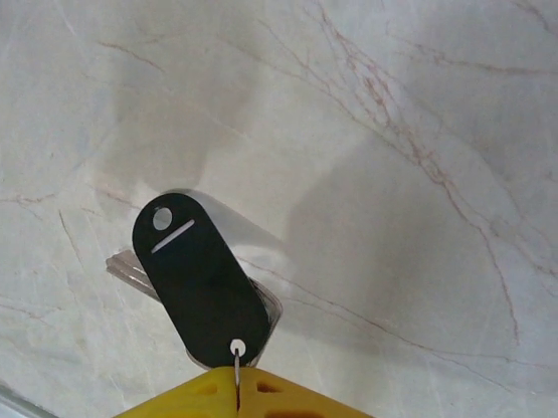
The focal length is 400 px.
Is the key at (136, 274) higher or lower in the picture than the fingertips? Higher
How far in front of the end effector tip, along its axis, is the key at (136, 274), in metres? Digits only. 0.034
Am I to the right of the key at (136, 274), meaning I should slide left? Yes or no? Yes
